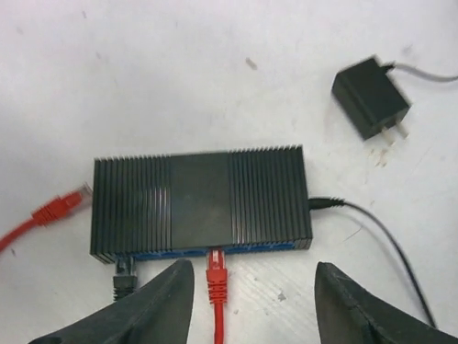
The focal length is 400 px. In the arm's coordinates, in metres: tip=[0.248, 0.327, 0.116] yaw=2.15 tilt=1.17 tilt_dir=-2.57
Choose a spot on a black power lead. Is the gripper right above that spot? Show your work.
Black power lead: pixel (317, 202)
Spot straight below the gripper: (255, 301)
Error right in the image ≈ 0.042 m
Error up in the image ≈ 0.064 m
Image right, in the arm's axes = (cos(yaw), sin(yaw)) = (cos(2.15), sin(2.15)) = (-0.547, 0.837)
Image up, in the arm's axes = (-sin(yaw), cos(yaw)) = (-0.837, -0.547)
Move = error right · image right + error up · image up = 0.042 · (-0.547, 0.837) + 0.064 · (-0.837, -0.547) = (-0.077, 0.000) m
Goal = tip + move = (0.248, 0.327) + (-0.077, 0.000) = (0.171, 0.327) m
Length of the move = √((-0.077)² + 0.000²) = 0.077 m
Lined up (within 0.02 m)? 0.077 ≥ 0.02, so no
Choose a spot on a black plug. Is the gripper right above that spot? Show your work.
Black plug: pixel (374, 103)
Spot straight below the gripper: (255, 301)
Error right in the image ≈ 0.084 m
Error up in the image ≈ 0.134 m
Image right, in the arm's axes = (cos(yaw), sin(yaw)) = (cos(2.15), sin(2.15)) = (-0.547, 0.837)
Image up, in the arm's axes = (-sin(yaw), cos(yaw)) = (-0.837, -0.547)
Move = error right · image right + error up · image up = 0.084 · (-0.547, 0.837) + 0.134 · (-0.837, -0.547) = (-0.158, -0.003) m
Goal = tip + move = (0.248, 0.327) + (-0.158, -0.003) = (0.090, 0.324) m
Length of the move = √((-0.158)² + (-0.003)²) = 0.158 m
Lined up (within 0.02 m)? 0.158 ≥ 0.02, so no
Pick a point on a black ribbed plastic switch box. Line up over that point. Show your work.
Black ribbed plastic switch box: pixel (182, 204)
Spot straight below the gripper: (255, 301)
Error right in the image ≈ -0.047 m
Error up in the image ≈ 0.058 m
Image right, in the arm's axes = (cos(yaw), sin(yaw)) = (cos(2.15), sin(2.15)) = (-0.547, 0.837)
Image up, in the arm's axes = (-sin(yaw), cos(yaw)) = (-0.837, -0.547)
Move = error right · image right + error up · image up = -0.047 · (-0.547, 0.837) + 0.058 · (-0.837, -0.547) = (-0.023, -0.071) m
Goal = tip + move = (0.248, 0.327) + (-0.023, -0.071) = (0.225, 0.256) m
Length of the move = √((-0.023)² + (-0.071)²) = 0.075 m
Lined up already (within 0.02 m)? 0.075 ≥ 0.02, so no
